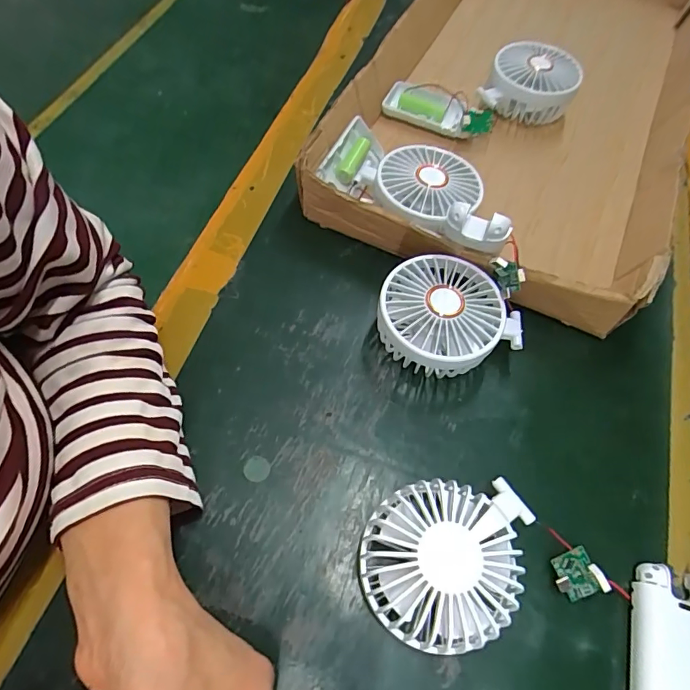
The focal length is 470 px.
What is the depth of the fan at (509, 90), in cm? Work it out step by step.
Opposite edges: (380, 108), (583, 73)
Physical size ≈ 20.5 cm
Size in the image = √((583 − 380)² + (108 − 73)²) = 206 px
Distance from the camera = focal length × physical size / size in the image = 470 × 20.5 / 206 = 46.8 cm
